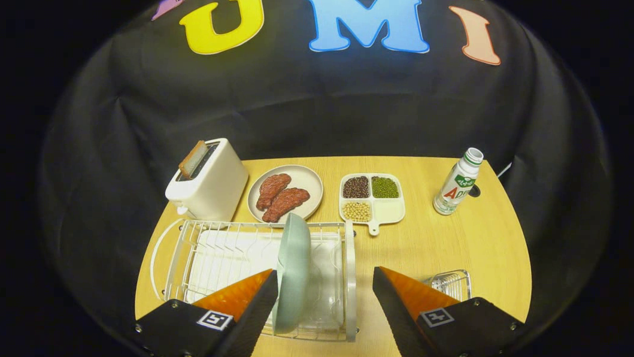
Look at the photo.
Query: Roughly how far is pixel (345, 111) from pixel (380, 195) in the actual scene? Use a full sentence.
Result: The 3D distance between pixel (345, 111) and pixel (380, 195) comes to 319 mm.
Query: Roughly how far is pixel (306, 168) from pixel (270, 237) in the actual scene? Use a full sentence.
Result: The 3D distance between pixel (306, 168) and pixel (270, 237) comes to 238 mm.
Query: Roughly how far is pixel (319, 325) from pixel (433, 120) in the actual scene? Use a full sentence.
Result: The 3D distance between pixel (319, 325) and pixel (433, 120) comes to 717 mm.
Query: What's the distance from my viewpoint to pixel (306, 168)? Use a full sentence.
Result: Measured from the camera, pixel (306, 168) is 540 mm away.
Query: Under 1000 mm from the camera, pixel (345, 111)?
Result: yes
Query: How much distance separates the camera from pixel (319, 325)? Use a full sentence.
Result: Pixel (319, 325) has a depth from the camera of 250 mm.
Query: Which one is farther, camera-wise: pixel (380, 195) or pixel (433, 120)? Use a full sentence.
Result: In terms of distance to the camera, between pixel (380, 195) and pixel (433, 120) the larger belongs to pixel (433, 120).
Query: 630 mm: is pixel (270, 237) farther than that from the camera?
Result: no
